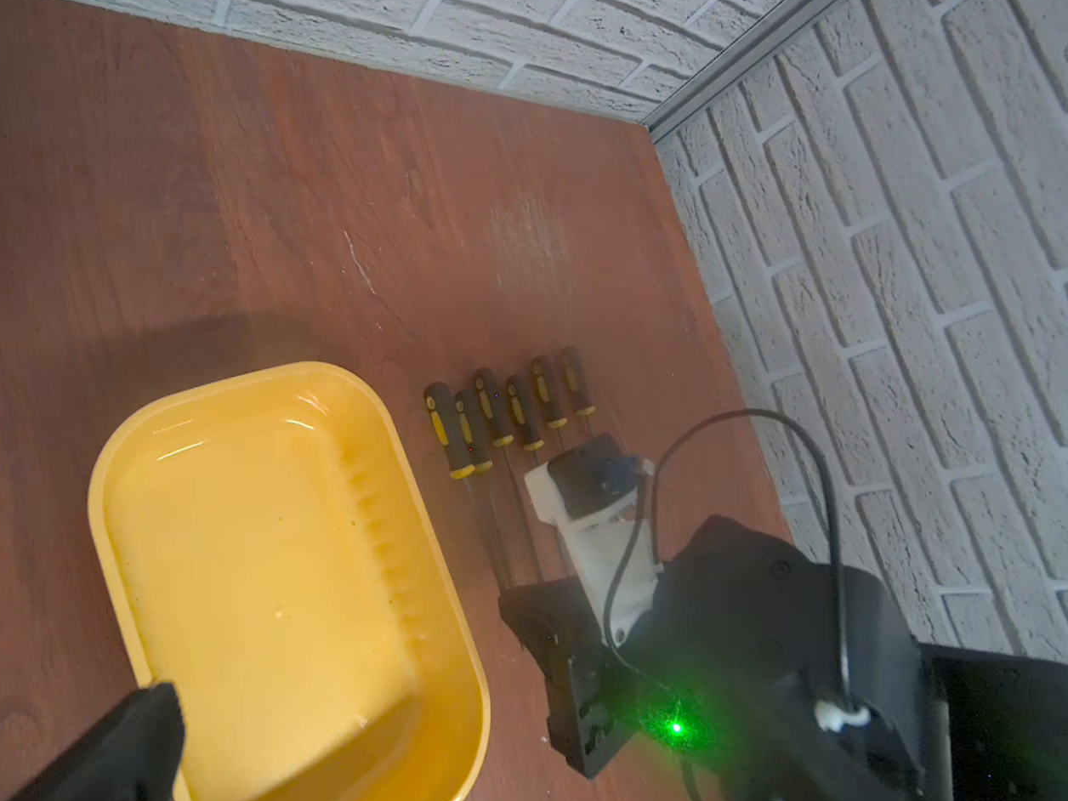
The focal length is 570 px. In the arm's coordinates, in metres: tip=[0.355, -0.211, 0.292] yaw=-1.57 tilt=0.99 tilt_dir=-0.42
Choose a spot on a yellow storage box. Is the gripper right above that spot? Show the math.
Yellow storage box: at (284, 598)
Where the gripper would land: (180, 651)
Gap right in the picture ≈ 0.054 m
Gap up in the picture ≈ 0.027 m
Picture right, in the arm's axes = (cos(yaw), sin(yaw)) = (cos(-1.57), sin(-1.57)) = (0.001, -1.000)
Picture up, in the arm's axes = (-sin(yaw), cos(yaw)) = (1.000, 0.001)
Move = gap right × picture right + gap up × picture up = 0.054 × (0.001, -1.000) + 0.027 × (1.000, 0.001) = (0.027, -0.054) m
Target = tip + move = (0.355, -0.211) + (0.027, -0.054) = (0.382, -0.265) m
Distance to move = √(0.027² + (-0.054)²) = 0.060 m
Lined up (within 0.02 m)? 0.060 ≥ 0.02, so no
